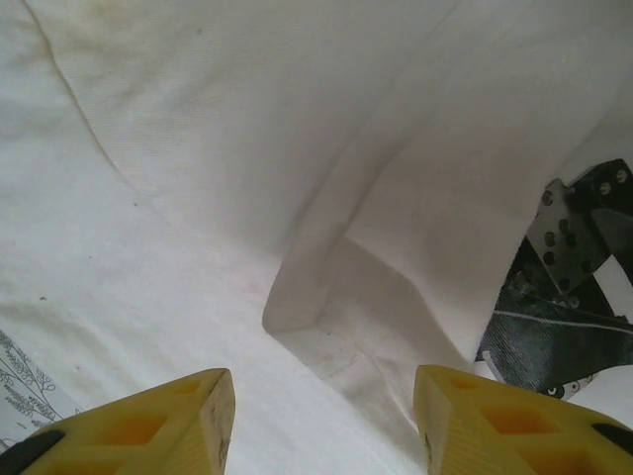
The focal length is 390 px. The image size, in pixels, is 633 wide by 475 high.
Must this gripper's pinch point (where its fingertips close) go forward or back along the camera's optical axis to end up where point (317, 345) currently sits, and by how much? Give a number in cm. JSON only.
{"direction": "forward", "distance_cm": 3.7}

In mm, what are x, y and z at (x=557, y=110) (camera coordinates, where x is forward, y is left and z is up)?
(104, -65, 34)

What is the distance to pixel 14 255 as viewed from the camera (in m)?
0.157

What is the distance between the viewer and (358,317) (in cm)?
12.7

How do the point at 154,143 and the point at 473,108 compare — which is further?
the point at 154,143

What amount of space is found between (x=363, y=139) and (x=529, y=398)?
3.11 inches

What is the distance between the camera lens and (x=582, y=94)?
0.102 m

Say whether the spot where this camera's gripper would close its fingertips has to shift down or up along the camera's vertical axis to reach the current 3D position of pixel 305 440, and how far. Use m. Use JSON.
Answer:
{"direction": "down", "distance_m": 0.043}

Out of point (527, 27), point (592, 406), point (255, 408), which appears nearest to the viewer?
point (527, 27)

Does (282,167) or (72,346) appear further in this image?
(72,346)

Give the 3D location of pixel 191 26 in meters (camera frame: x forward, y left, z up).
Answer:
(0.119, 0.040, 0.065)

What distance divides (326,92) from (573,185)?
7.5 centimetres

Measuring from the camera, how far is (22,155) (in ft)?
0.471

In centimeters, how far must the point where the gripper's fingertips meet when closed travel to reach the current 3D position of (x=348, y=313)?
3.7

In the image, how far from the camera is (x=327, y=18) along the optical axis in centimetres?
11.0

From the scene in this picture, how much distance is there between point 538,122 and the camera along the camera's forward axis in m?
0.105

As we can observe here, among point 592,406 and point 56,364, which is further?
point 56,364

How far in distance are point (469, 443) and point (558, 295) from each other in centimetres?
7.3

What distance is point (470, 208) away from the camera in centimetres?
11.5

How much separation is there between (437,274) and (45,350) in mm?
167

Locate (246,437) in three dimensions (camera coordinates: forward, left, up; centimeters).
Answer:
(15.5, 2.9, -8.1)

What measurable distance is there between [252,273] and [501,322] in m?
0.083

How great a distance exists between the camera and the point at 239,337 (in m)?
0.143

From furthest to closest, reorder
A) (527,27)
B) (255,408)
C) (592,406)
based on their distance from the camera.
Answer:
1. (255,408)
2. (592,406)
3. (527,27)

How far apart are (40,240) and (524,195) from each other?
0.578 feet

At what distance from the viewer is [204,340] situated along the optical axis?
14.7cm

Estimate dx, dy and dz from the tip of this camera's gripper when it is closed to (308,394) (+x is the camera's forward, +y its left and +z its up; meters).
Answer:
(0.050, 0.005, -0.023)
